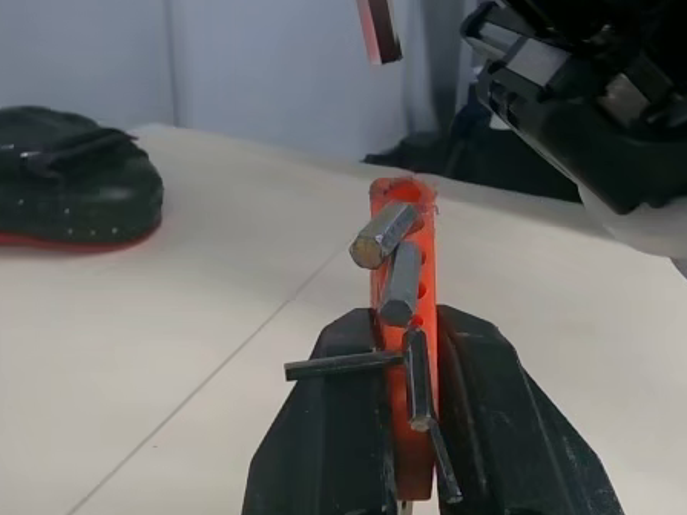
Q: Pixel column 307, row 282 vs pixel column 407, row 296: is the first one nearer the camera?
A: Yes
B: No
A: B
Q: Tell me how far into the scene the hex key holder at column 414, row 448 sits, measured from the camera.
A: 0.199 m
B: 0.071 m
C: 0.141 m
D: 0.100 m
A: B
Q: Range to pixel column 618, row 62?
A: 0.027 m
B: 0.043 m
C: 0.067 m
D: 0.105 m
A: D
